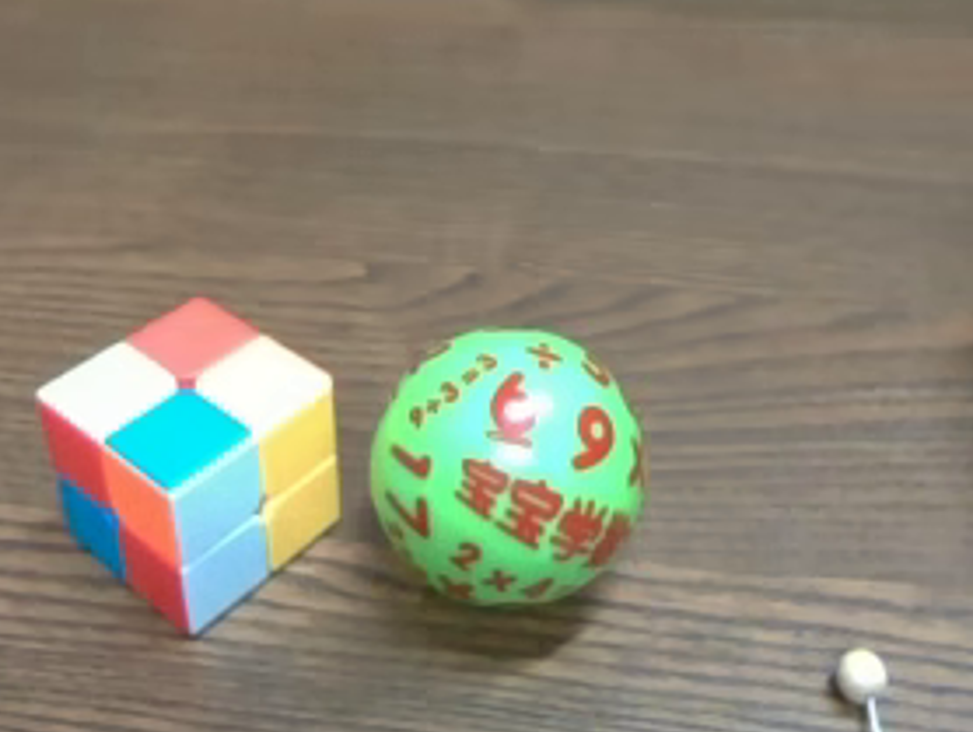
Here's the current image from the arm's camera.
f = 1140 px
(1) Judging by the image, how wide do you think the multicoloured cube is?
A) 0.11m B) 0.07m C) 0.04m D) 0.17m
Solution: B)
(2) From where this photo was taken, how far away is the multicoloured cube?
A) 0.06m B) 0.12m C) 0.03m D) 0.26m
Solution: D)
